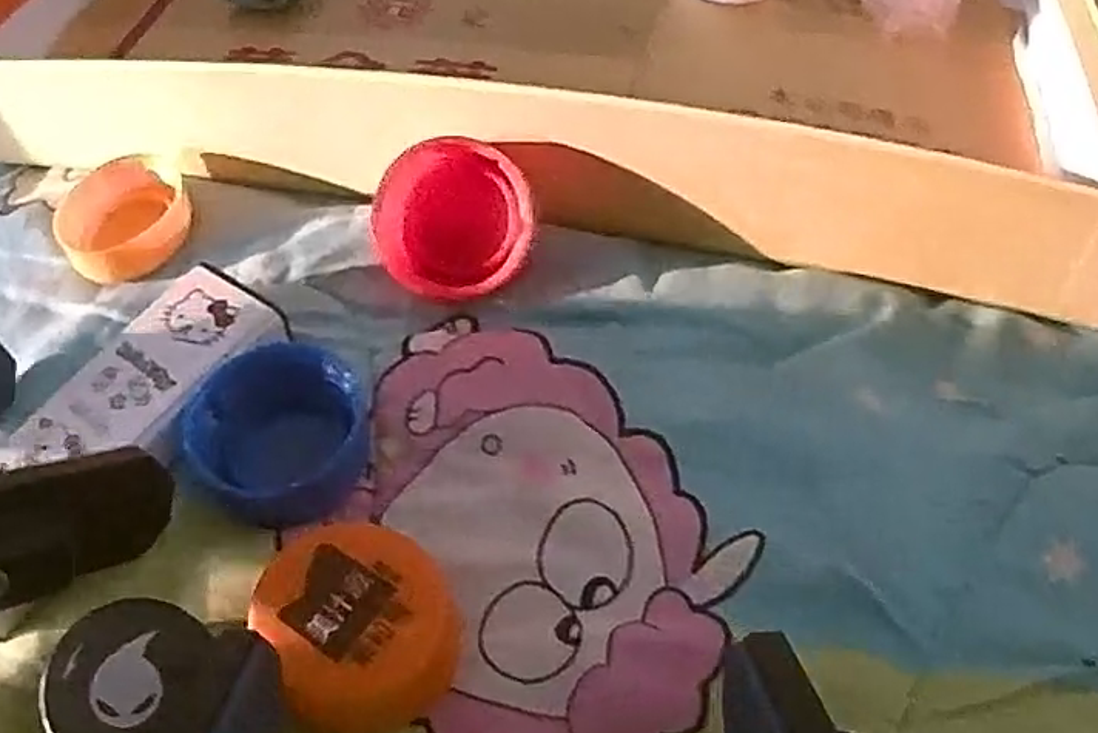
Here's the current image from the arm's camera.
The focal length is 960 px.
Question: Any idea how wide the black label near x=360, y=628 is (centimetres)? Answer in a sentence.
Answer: A gripper closing on the black label near x=360, y=628 needs an opening of about 1.4 cm.

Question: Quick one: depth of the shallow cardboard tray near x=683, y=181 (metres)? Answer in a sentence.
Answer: Measured from the camera, the shallow cardboard tray near x=683, y=181 is 0.171 m away.

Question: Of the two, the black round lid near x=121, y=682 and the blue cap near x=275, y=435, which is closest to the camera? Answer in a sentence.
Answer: Between the black round lid near x=121, y=682 and the blue cap near x=275, y=435, the lens is nearest to the black round lid.

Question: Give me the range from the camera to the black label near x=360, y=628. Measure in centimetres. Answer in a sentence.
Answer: The depth of the black label near x=360, y=628 is 12.8 cm.

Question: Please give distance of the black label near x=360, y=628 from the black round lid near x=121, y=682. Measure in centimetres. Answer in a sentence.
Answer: distance from the black label near x=360, y=628 to the black round lid near x=121, y=682 is roughly 3.6 cm

